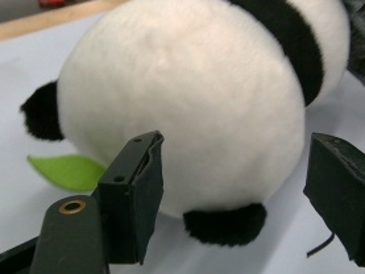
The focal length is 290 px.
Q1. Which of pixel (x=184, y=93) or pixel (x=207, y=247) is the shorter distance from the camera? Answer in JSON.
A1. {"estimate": "pixel (x=184, y=93)"}

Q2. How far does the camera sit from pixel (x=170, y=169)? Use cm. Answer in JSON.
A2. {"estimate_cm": 13.8}

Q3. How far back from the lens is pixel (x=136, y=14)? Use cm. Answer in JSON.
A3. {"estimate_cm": 13.8}

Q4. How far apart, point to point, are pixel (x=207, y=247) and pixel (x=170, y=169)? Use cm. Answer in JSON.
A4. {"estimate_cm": 6.7}

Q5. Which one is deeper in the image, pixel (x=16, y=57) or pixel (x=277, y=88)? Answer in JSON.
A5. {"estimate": "pixel (x=16, y=57)"}

